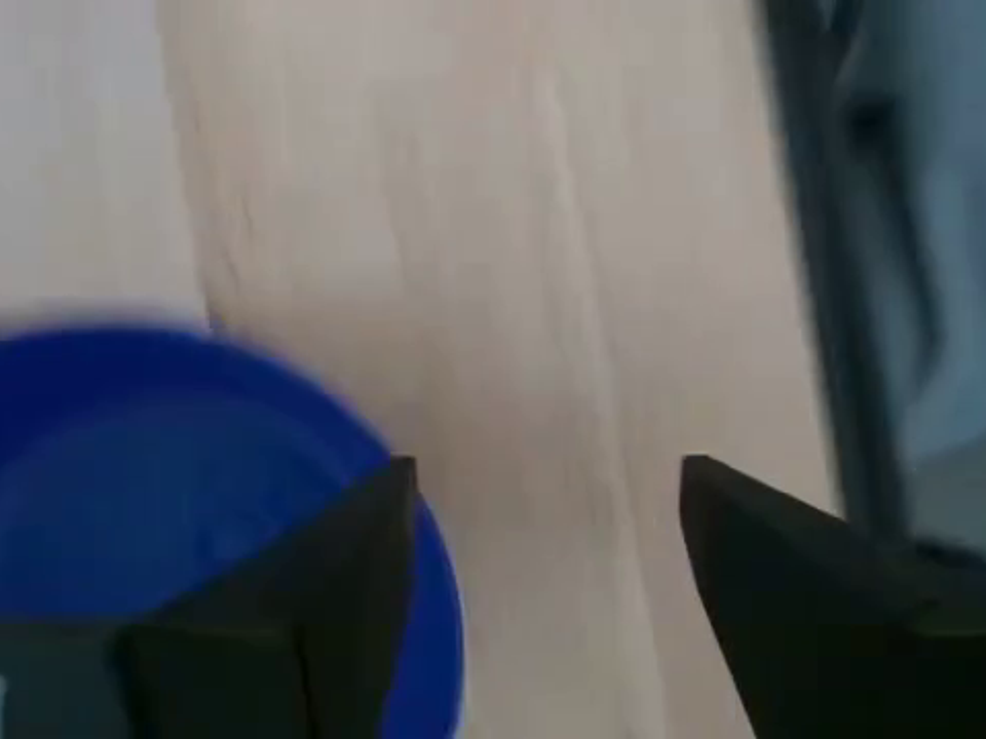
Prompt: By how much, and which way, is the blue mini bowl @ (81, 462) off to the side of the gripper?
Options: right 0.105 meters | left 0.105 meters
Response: left 0.105 meters

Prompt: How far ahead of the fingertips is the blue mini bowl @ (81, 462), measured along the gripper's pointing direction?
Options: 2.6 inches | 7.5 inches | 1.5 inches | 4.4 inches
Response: 1.5 inches

